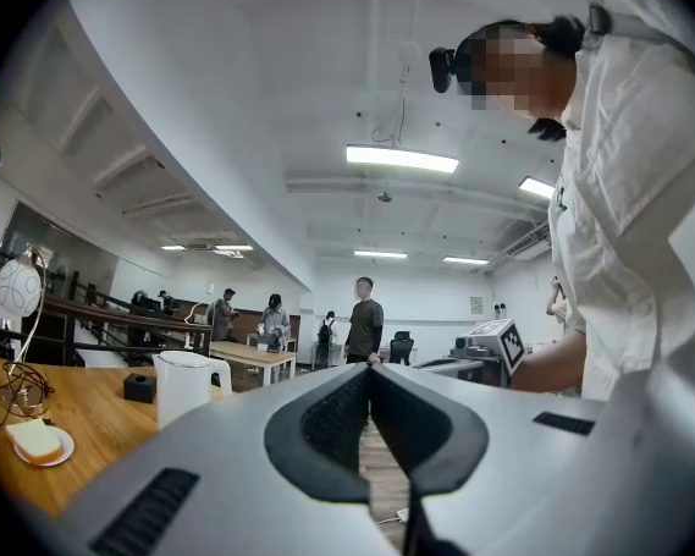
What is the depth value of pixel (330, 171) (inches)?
113.8 inches
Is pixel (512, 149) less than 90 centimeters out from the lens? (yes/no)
No
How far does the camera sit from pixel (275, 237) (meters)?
2.952 meters
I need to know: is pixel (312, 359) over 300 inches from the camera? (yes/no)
No
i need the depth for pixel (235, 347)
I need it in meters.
2.170 meters
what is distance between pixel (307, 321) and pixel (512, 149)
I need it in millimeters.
5902 millimeters
